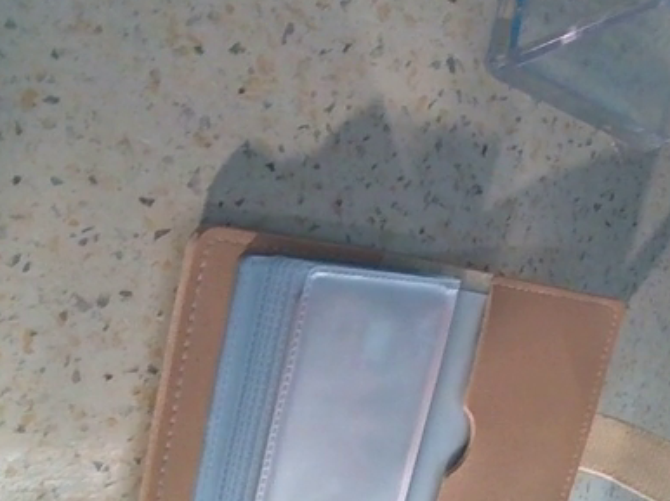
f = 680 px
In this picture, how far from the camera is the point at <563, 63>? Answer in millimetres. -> Relative to the camera, the point at <563, 63> sits at a depth of 218 mm.
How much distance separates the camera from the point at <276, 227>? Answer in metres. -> The depth of the point at <276, 227> is 0.162 m.
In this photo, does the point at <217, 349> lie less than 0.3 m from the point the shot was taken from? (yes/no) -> Yes.
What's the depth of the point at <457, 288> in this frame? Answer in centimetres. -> The point at <457, 288> lies at roughly 18.6 cm from the camera.
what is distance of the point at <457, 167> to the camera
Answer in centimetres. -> The depth of the point at <457, 167> is 19.8 cm.
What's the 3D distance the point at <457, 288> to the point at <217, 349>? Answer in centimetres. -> The actual distance between the point at <457, 288> and the point at <217, 349> is close to 7.2 cm.
